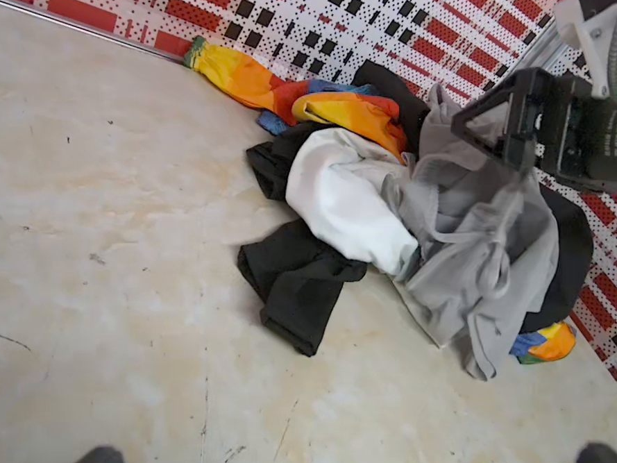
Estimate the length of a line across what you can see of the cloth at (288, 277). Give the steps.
Real span ≈ 9.1 cm
Opposite edges: (243, 246), (332, 308)
Span in the image = √((332 - 243)² + (308 - 246)²) = 108 px
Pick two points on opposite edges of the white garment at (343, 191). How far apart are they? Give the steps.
Real span ≈ 11.7 cm
Opposite edges: (291, 166), (400, 220)
Span in the image = √((400 - 291)² + (220 - 166)²) = 122 px
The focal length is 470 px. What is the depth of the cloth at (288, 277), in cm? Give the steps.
Depth = focal length × real span / span in the image = 470 × 9.1 / 108 = 39.6 cm
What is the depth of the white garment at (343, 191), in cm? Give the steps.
Depth = focal length × real span / span in the image = 470 × 11.7 / 122 = 45.1 cm
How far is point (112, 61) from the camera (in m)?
0.481
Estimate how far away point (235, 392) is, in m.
0.314
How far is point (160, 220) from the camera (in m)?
0.376
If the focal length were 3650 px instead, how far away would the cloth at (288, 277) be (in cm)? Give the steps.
Depth = focal length × real span / span in the image = 3650 × 9.1 / 108 = 307.5 cm
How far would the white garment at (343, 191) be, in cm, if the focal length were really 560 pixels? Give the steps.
Depth = focal length × real span / span in the image = 560 × 11.7 / 122 = 53.7 cm
